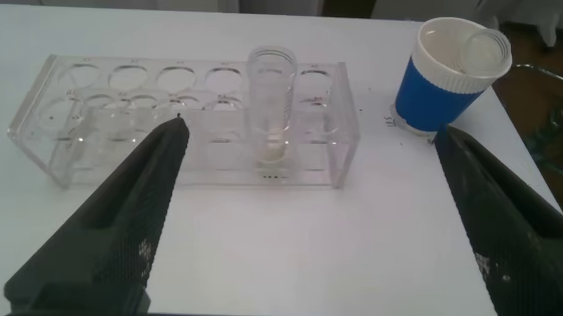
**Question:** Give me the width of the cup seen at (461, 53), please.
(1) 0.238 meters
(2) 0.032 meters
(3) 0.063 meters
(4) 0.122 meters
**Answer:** 3

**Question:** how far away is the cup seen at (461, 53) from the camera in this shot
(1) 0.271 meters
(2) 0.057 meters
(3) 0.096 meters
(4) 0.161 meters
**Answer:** 1

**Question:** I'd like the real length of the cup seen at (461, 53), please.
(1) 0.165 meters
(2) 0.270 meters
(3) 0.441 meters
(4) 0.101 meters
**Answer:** 4

